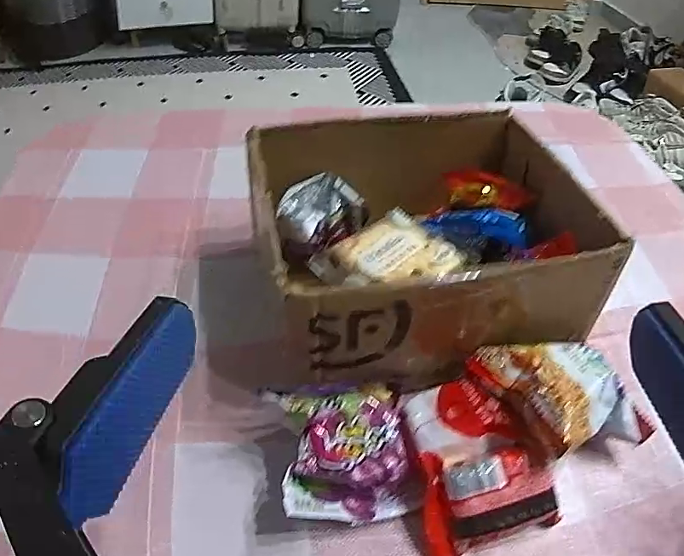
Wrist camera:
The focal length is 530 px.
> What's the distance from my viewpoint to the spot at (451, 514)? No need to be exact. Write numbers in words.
three hundred fourteen millimetres
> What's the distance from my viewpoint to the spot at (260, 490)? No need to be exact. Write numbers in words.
three hundred fifty-three millimetres
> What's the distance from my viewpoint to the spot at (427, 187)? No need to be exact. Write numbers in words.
five hundred three millimetres
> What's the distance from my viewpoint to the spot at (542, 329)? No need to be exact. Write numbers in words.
three hundred eighty-nine millimetres
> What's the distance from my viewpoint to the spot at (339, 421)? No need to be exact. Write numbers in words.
three hundred thirty-two millimetres
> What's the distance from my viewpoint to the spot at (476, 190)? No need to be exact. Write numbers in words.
four hundred sixty-one millimetres
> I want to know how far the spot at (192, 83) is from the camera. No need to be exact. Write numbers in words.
one thousand nine hundred twenty-nine millimetres
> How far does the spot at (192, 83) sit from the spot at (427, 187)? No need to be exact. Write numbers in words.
one thousand seven hundred thirteen millimetres
